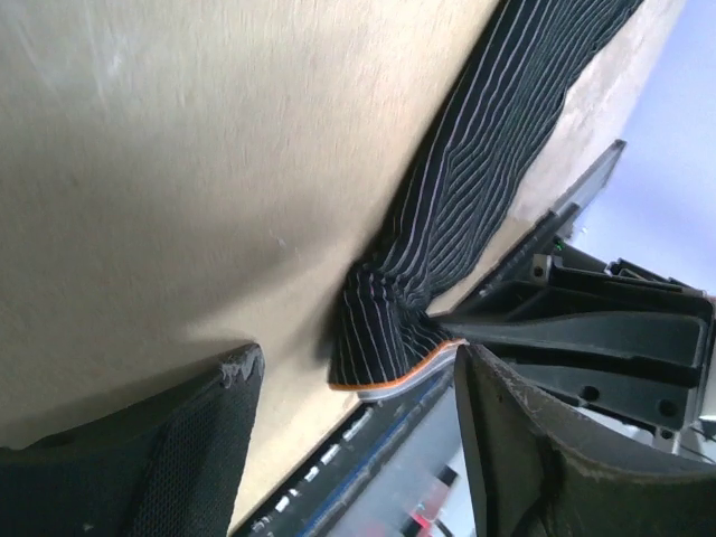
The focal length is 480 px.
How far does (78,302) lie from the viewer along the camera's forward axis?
0.302ft

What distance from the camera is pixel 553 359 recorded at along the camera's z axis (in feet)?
0.731

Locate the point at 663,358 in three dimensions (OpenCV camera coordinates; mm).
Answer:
(136, 40, 202)

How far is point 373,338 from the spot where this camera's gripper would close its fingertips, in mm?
28

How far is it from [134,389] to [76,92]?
0.070 m

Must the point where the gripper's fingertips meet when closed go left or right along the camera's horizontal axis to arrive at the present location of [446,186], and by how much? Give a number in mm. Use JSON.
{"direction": "right", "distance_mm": 31}

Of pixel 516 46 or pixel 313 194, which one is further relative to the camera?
pixel 516 46

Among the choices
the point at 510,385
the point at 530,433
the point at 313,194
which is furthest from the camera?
the point at 313,194

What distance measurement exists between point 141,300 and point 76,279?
16 millimetres

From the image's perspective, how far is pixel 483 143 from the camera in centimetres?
19.0

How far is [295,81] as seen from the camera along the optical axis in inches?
4.23

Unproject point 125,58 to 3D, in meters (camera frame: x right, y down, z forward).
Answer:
(-0.036, -0.033, 0.077)

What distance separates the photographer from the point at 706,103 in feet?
1.839

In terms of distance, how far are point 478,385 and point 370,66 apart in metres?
0.091

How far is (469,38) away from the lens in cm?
16.0

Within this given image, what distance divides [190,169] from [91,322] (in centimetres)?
3.6

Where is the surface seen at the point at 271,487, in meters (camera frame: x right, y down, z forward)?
(-0.040, 0.101, 0.223)

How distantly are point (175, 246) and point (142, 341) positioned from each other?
0.078ft

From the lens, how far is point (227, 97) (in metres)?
0.095

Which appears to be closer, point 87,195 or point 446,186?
point 87,195

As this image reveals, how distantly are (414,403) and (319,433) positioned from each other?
129 mm

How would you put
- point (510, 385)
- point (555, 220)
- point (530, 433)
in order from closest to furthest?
1. point (530, 433)
2. point (510, 385)
3. point (555, 220)

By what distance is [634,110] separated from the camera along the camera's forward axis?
617 mm

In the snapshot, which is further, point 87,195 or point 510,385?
point 510,385

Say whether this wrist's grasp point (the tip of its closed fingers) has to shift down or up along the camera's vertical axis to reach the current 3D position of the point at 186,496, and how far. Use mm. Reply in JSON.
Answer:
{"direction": "down", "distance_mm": 17}

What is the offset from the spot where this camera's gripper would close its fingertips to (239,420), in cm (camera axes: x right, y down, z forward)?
(-3.3, 1.3, -2.2)

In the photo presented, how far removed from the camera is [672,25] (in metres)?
0.517
